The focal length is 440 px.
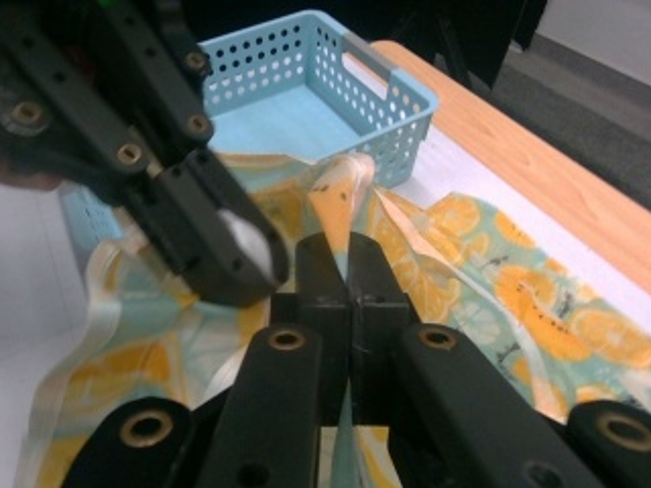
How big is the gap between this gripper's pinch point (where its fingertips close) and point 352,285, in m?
0.027

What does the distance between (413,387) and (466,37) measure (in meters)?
1.539

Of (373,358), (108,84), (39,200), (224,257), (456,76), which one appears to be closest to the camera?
(373,358)

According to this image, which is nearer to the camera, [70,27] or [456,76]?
[70,27]

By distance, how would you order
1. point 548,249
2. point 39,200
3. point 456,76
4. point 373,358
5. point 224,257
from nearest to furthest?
point 373,358
point 224,257
point 548,249
point 39,200
point 456,76

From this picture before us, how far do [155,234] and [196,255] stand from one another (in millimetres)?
13

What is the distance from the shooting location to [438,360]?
0.067 meters

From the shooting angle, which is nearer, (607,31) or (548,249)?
(548,249)

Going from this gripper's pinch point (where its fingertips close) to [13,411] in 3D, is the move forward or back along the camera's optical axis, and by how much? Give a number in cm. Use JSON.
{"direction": "forward", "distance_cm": 17.8}

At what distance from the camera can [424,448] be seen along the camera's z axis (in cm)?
6.7

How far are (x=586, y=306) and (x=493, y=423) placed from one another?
320 millimetres

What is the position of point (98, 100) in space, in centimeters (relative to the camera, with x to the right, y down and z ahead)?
(-5.5, -3.5, 10.3)

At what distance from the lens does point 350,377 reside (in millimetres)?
82

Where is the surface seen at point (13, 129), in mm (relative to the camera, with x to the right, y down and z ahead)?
(-67, -25, 90)

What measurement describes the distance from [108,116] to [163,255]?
3.6cm

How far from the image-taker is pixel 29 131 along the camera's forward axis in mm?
92

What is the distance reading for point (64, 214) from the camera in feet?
1.320

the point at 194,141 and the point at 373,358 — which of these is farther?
the point at 194,141

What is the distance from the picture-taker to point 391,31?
1.441 meters

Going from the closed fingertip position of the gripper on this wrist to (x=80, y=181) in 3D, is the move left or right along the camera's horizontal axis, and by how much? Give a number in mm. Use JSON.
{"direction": "left", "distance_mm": 61}

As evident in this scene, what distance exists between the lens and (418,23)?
1.431m

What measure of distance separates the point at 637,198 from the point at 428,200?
1.183 m

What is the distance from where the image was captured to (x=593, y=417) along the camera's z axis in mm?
60

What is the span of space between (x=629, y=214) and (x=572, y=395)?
21.8cm

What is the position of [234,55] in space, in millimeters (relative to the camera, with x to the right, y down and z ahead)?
(-95, -196, 454)

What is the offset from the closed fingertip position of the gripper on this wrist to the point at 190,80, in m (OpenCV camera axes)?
(-0.040, -0.054, 0.013)

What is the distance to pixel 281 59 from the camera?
0.486 meters
